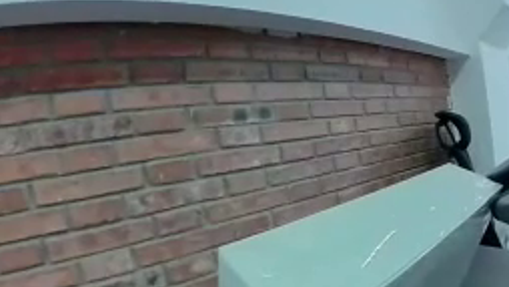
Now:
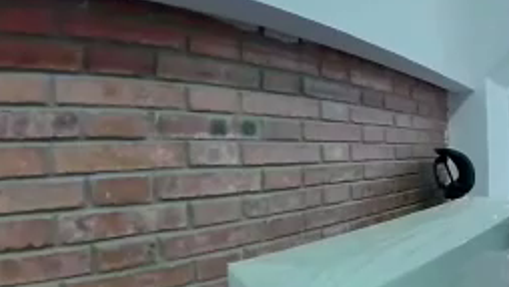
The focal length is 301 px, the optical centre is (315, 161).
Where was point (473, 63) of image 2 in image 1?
[464, 30]
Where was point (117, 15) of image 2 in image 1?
[148, 37]
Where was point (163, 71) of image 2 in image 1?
[191, 75]
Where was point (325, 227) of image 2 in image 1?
[339, 190]
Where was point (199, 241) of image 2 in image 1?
[235, 207]
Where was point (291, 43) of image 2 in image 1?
[292, 37]
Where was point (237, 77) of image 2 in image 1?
[250, 72]
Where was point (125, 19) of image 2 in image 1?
[155, 39]
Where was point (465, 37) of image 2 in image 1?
[455, 6]
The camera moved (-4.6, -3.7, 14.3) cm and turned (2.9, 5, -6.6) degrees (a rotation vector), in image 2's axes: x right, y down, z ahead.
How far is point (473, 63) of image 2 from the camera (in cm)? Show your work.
Same point in image 1: (464, 30)
Lens distortion: too large to triangulate
Estimated depth ~ 126.0 cm
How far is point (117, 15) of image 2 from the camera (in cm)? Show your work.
Same point in image 1: (148, 37)
Lens distortion: too large to triangulate
Estimated depth ~ 46.7 cm
